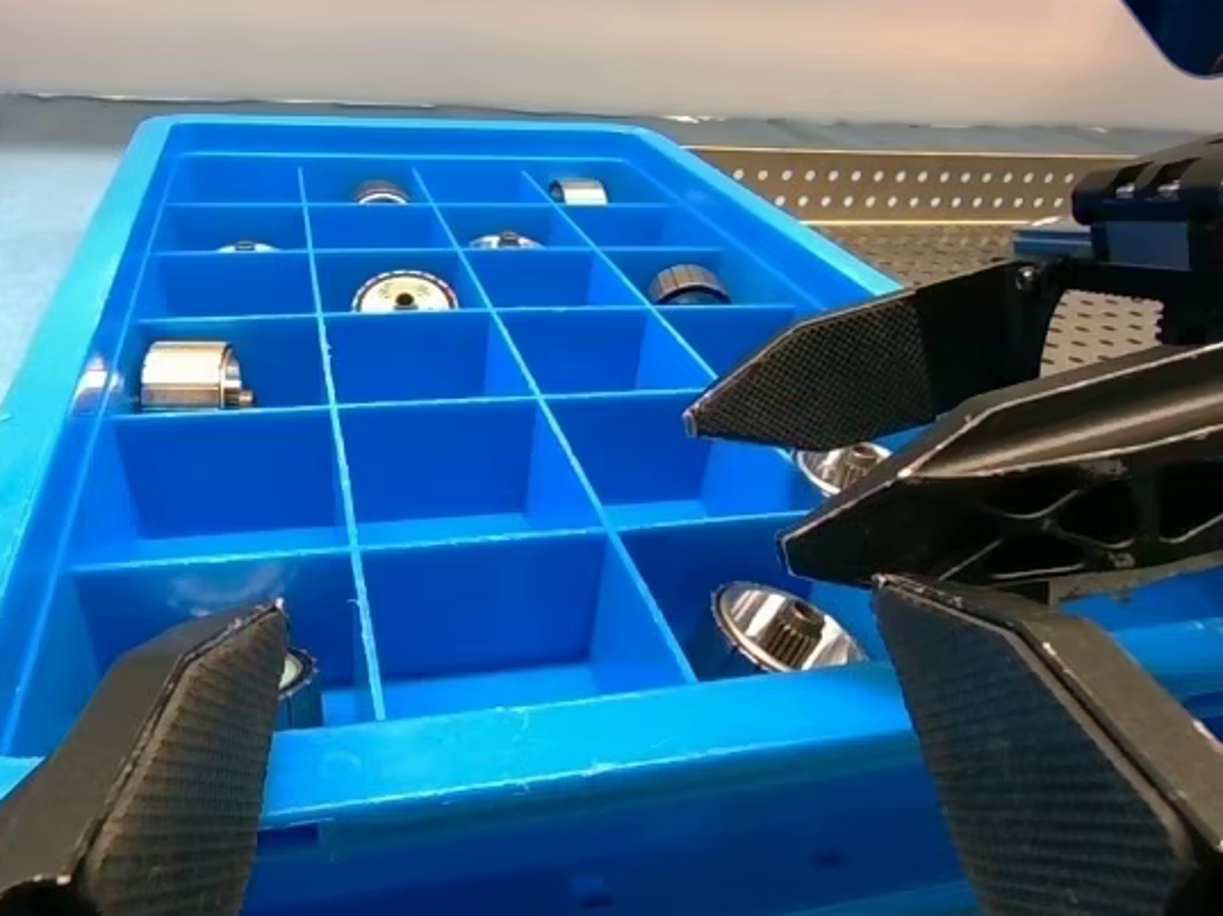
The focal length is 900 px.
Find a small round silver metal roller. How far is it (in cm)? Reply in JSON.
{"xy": [406, 290], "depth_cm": 28.0}
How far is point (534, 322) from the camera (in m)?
0.262
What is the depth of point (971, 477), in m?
0.104
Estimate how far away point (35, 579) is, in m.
0.135
